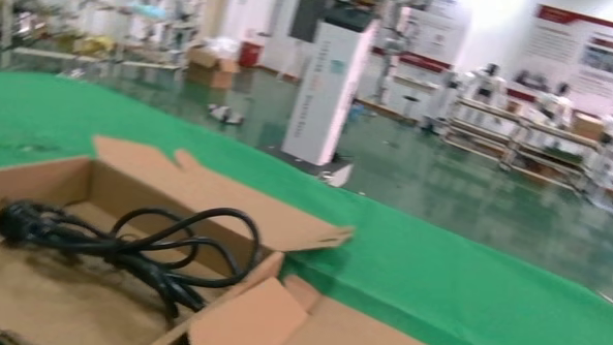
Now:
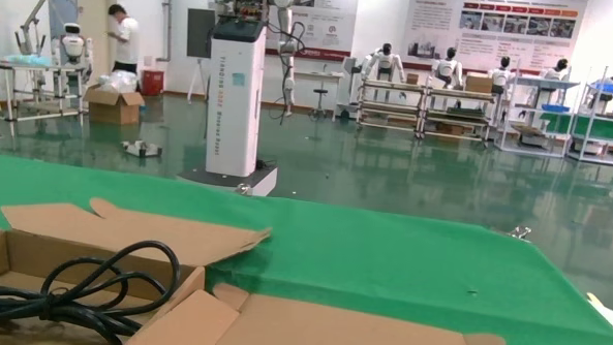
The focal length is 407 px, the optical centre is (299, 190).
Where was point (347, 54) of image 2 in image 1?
[448, 67]
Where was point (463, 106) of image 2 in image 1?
[562, 148]
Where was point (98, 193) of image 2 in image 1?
[184, 145]
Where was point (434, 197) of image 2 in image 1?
[503, 235]
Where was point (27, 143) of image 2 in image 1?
[126, 85]
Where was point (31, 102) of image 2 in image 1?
[138, 50]
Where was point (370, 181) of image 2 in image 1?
[440, 201]
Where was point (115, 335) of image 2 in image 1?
[174, 302]
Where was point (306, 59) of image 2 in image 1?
[404, 63]
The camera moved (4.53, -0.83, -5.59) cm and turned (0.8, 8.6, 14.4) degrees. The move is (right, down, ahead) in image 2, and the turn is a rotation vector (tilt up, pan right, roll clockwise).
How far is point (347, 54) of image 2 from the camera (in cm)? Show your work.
Match in image 1: (448, 67)
Lens distortion: small
With the camera's turn undone = (448, 67) rotated by (-0.8, -8.6, -14.4) degrees = (349, 53)
Shift in x = 349 - 347 = 2 px, too small to triangulate
Depth ~ 639.3 cm
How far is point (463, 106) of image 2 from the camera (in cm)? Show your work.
Match in image 1: (562, 148)
Lens distortion: small
With the camera's turn undone = (562, 148) rotated by (-0.8, -8.6, -14.4) degrees = (467, 105)
Shift in x = 467 - 463 = 4 px, too small to triangulate
Depth ~ 597.9 cm
